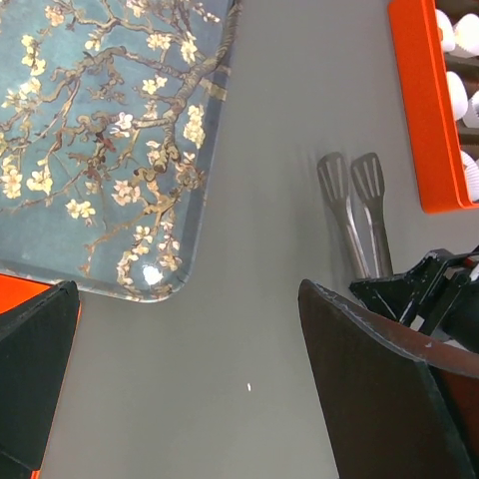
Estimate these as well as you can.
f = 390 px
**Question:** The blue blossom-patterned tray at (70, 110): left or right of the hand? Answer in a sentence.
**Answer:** Relative to my fingers, the blue blossom-patterned tray at (70, 110) is on my left.

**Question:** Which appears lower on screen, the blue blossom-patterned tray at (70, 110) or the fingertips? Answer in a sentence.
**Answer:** In the picture, the fingertips appear lower than the blue blossom-patterned tray at (70, 110).

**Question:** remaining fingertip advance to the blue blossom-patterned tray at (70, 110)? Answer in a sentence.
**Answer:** Along the gripper's pointing direction, the blue blossom-patterned tray at (70, 110) lies ahead of the fingertips by 8.8in.

